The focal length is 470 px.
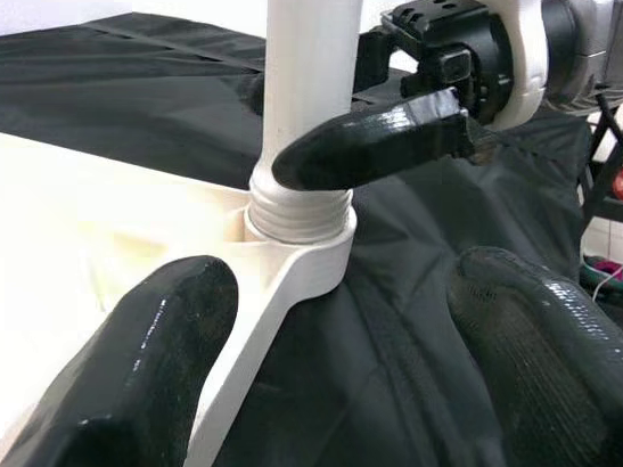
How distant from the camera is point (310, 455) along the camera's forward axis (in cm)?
15.7

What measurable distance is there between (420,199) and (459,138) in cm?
12.6

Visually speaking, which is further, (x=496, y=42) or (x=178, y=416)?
(x=496, y=42)

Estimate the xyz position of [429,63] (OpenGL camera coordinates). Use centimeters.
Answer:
(4.8, 6.9, -18.9)

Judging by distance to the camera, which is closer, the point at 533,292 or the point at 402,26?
the point at 533,292

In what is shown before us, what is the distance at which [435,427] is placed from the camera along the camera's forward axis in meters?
0.170

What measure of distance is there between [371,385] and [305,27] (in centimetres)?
13.8

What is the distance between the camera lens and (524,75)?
181 mm

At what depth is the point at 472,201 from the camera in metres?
0.302

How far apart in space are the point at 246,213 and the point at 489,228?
0.154 metres

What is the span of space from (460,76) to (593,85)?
6.1 centimetres

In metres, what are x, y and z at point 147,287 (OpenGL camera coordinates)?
(-0.028, -0.009, -0.077)

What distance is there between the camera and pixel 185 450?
0.234 ft

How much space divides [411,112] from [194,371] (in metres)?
0.121

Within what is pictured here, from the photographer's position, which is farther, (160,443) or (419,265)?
(419,265)

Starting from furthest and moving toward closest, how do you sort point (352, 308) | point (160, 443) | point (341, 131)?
point (352, 308), point (341, 131), point (160, 443)

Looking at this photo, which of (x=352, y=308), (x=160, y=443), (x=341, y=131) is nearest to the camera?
(x=160, y=443)

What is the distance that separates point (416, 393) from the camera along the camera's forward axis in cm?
18.1

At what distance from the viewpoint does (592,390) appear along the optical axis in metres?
0.058

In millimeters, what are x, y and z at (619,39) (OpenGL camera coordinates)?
(123, 78, -186)

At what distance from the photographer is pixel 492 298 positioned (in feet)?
0.267

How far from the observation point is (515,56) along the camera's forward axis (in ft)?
0.598

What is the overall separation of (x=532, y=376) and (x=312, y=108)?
13.3 centimetres
